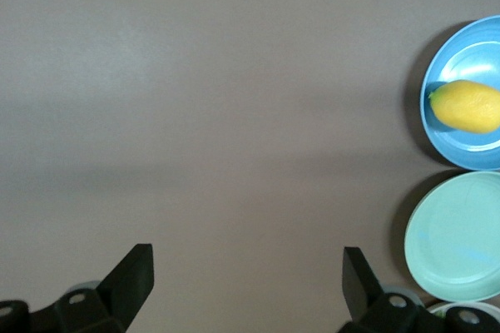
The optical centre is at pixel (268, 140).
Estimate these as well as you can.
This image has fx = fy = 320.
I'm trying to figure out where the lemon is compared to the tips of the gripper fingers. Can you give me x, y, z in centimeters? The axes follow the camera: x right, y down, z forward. (24.4, -10.1, 20.6)
